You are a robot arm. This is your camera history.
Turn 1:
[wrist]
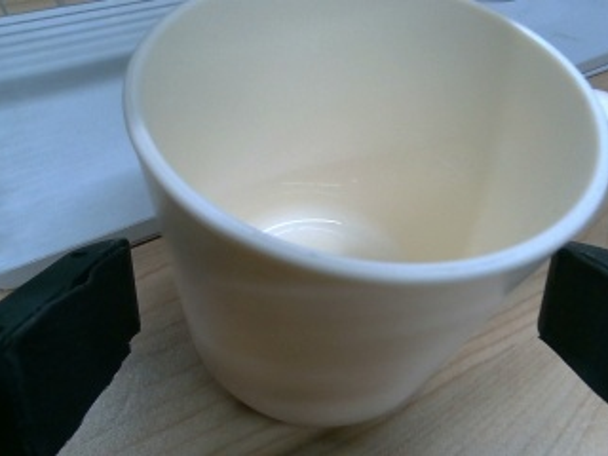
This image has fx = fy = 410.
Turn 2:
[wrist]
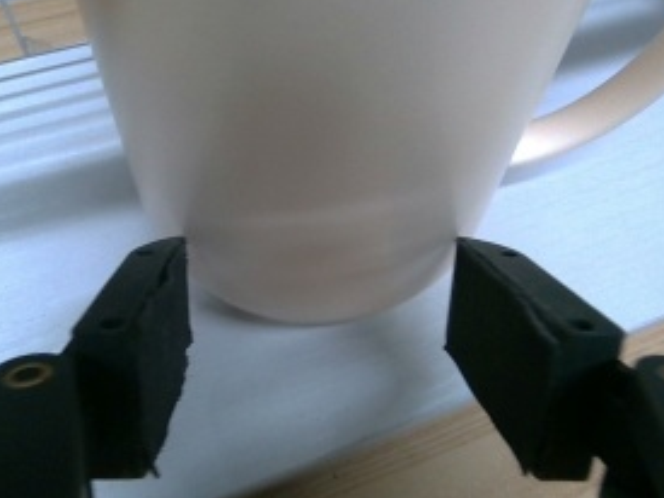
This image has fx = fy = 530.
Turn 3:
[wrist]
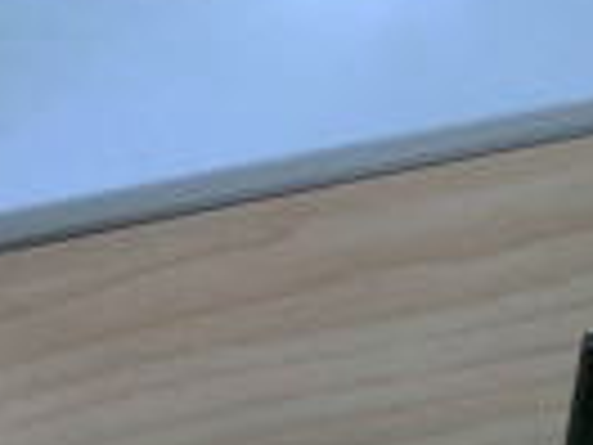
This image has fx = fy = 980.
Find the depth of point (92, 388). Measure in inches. 7.4 inches, roughly.
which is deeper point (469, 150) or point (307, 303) Point (469, 150) is further.
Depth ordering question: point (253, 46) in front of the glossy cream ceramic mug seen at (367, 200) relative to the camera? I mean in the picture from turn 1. yes
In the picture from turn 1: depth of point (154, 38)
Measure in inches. Its depth is about 3.2 inches.
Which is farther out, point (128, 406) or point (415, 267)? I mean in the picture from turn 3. Point (415, 267) is deeper.
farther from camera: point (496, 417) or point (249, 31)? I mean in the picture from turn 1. Point (496, 417) is the farther one.
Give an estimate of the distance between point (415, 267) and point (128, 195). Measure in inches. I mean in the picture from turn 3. 2.7 inches or so.
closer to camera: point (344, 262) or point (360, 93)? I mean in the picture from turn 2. Point (360, 93) is nearer the lens.
